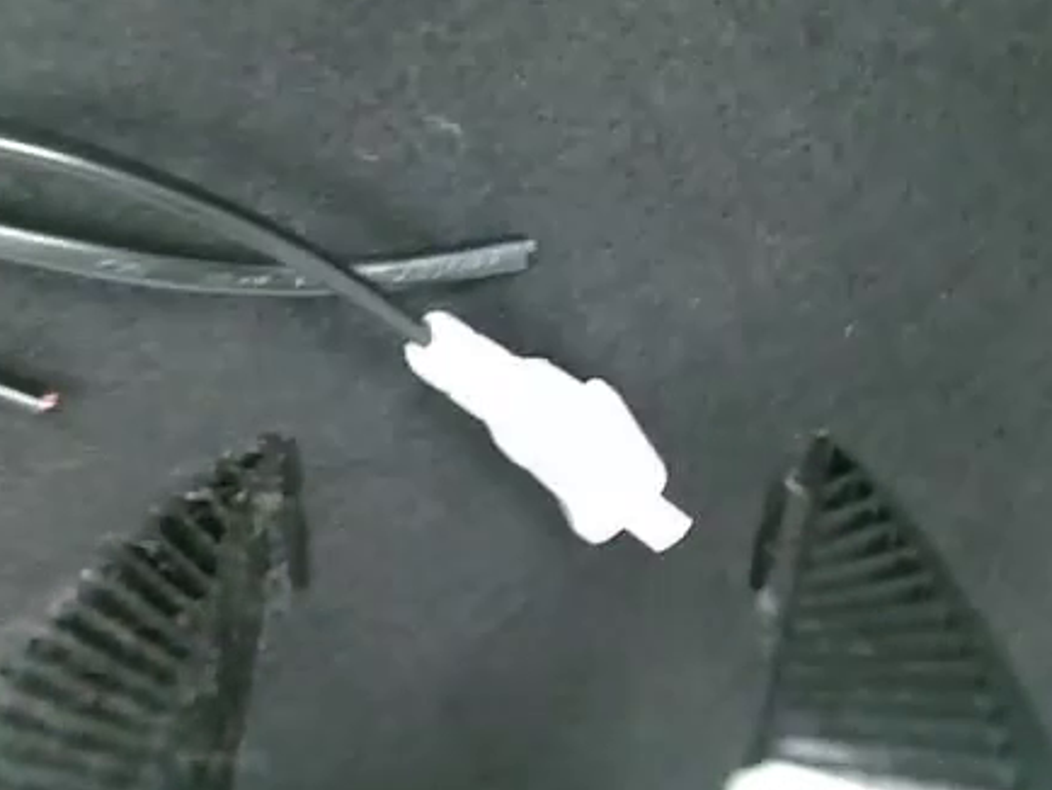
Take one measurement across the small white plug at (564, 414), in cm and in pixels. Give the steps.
Actual span ≈ 1.8 cm
Endpoints: (517, 463), (599, 380)
Span in the image = √((599 - 517)² + (463 - 380)²) = 117 px
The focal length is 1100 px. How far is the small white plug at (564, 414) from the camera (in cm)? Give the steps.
Depth = focal length · actual span / span in the image = 1100 · 1.8 / 117 = 16.9 cm
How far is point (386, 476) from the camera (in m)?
0.172
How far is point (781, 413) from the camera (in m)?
0.176
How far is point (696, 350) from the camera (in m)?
0.169
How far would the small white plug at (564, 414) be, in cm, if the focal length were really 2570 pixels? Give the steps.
Depth = focal length · actual span / span in the image = 2570 · 1.8 / 117 = 39.5 cm
